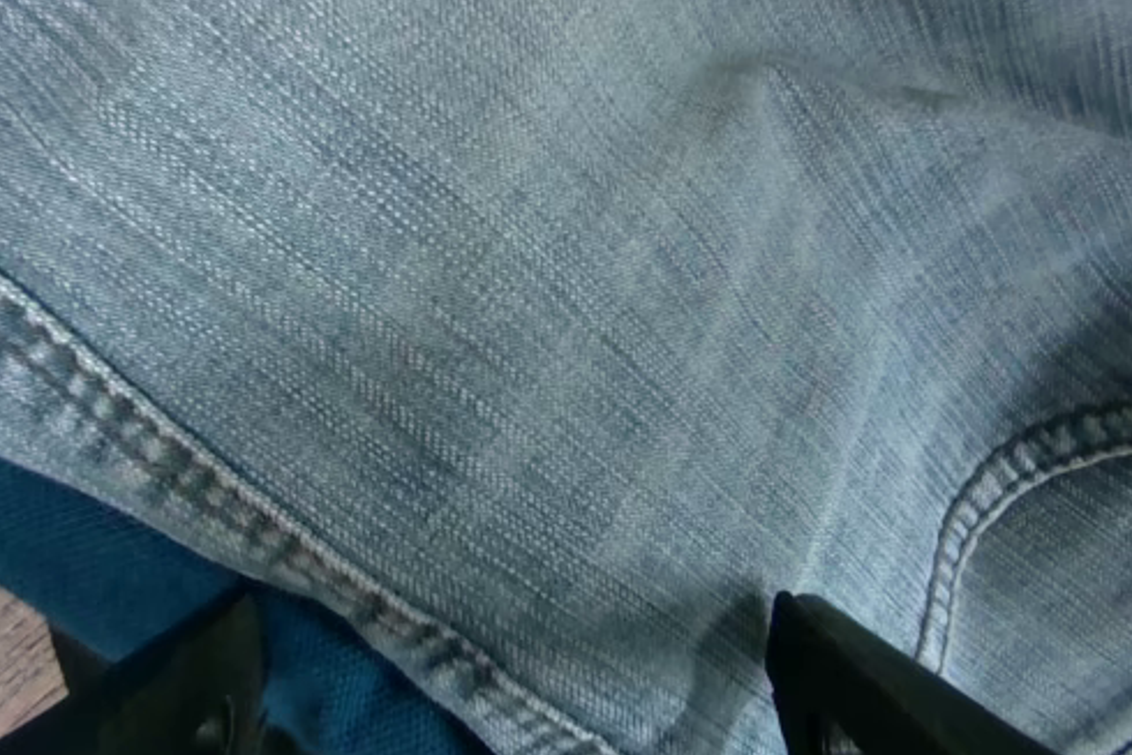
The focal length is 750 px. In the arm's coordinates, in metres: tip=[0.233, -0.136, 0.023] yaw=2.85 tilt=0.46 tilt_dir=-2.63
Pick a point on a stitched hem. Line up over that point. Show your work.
Stitched hem: at (518, 721)
Where the gripper would land: (530, 622)
Gap right in the picture ~ -0.002 m
Gap up in the picture ~ -0.010 m
Picture right, in the arm's axes = (cos(yaw), sin(yaw)) = (cos(2.85), sin(2.85)) = (-0.958, 0.287)
Picture up, in the arm's axes = (-sin(yaw), cos(yaw)) = (-0.287, -0.958)
Move = gap right * picture right + gap up * picture up = -0.002 * (-0.958, 0.287) + (-0.010) * (-0.287, -0.958) = (0.005, 0.009) m
Goal = tip + move = (0.233, -0.136) + (0.005, 0.009) = (0.238, -0.127) m
Distance to move = sqrt(0.005**2 + 0.009**2) = 0.010 m
Already lined up (within 0.02 m)? 0.010 < 0.02, so yes
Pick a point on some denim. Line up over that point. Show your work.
Denim: at (380, 305)
Where the gripper would land: (530, 622)
Gap right in the picture ~ -0.017 m
Gap up in the picture ~ 0.041 m
Picture right, in the arm's axes = (cos(yaw), sin(yaw)) = (cos(2.85), sin(2.85)) = (-0.958, 0.287)
Picture up, in the arm's axes = (-sin(yaw), cos(yaw)) = (-0.287, -0.958)
Move = gap right * picture right + gap up * picture up = -0.017 * (-0.958, 0.287) + 0.041 * (-0.287, -0.958) = (0.005, -0.044) m
Goal = tip + move = (0.233, -0.136) + (0.005, -0.044) = (0.238, -0.180) m
Distance to move = sqrt(0.005**2 + (-0.044)**2) = 0.044 m
Already lined up (within 0.02 m)? 0.044 >= 0.02, so no
